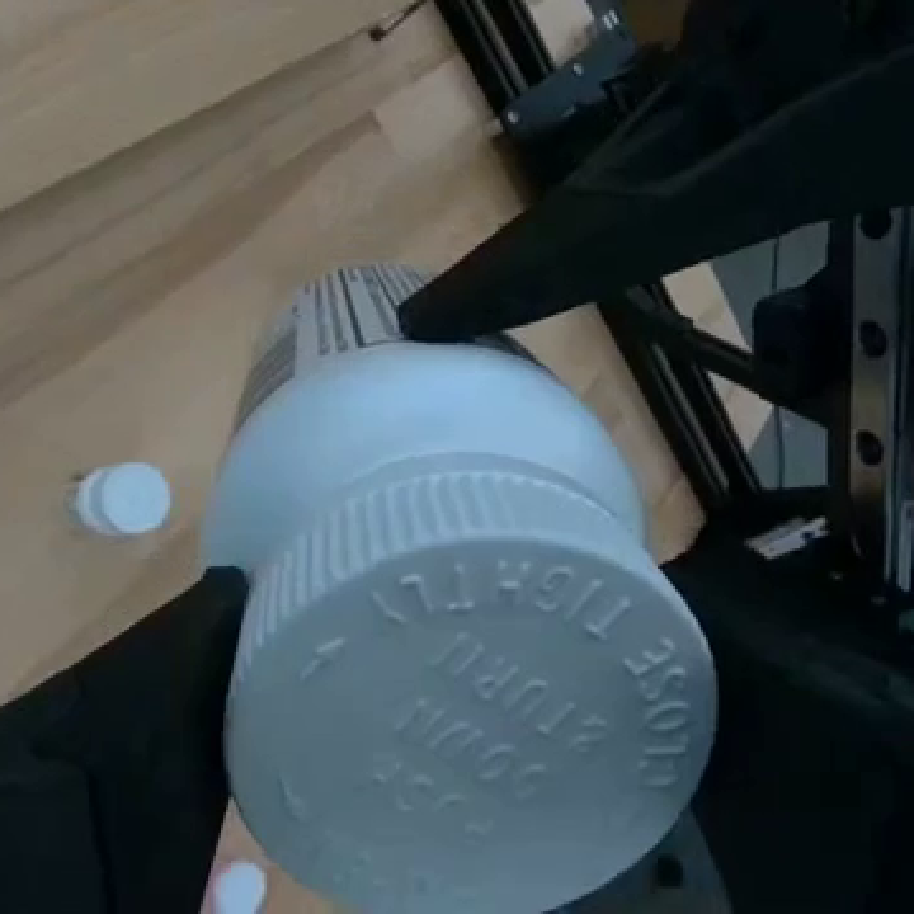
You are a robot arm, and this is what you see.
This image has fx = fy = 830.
Query: For a two-finger grasp, how wide is the white cap located at (123,493)? Roughly is fine.
Result: 4 cm
Query: which is nearer, the white bottle located at (470,702) or the white cap located at (123,493)
Result: the white bottle
